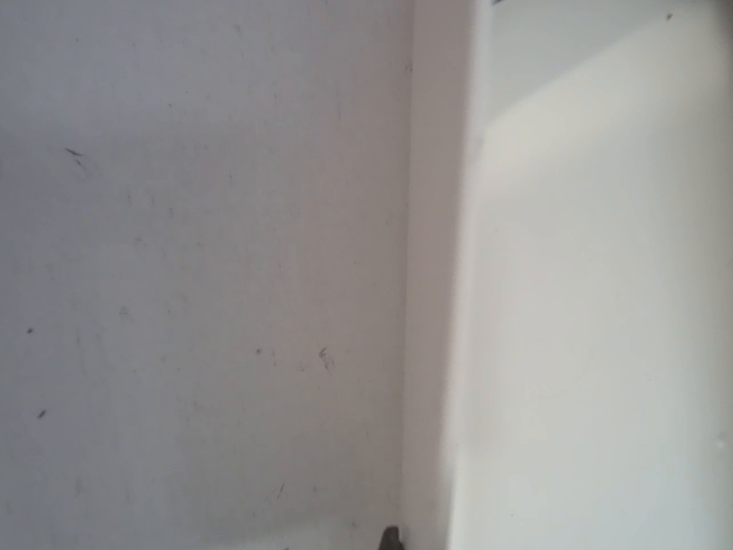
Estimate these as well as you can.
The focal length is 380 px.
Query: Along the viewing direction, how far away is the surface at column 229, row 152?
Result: 0.108 metres
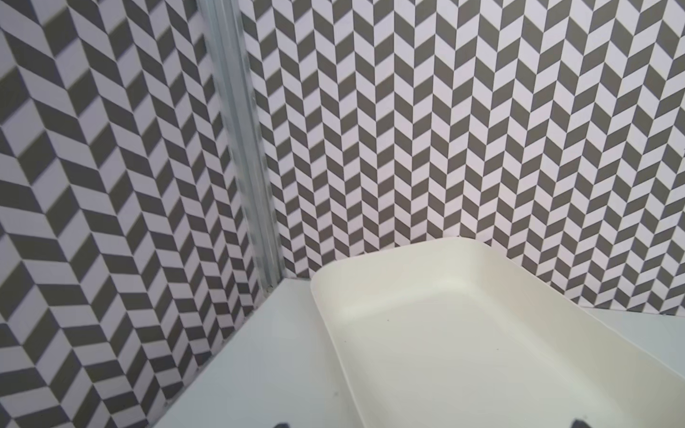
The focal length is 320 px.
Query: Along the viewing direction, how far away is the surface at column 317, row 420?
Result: 0.302 metres
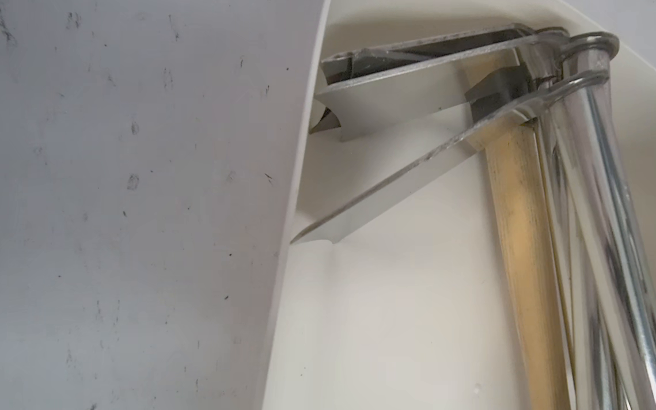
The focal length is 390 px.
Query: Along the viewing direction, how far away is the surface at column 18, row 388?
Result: 0.173 metres
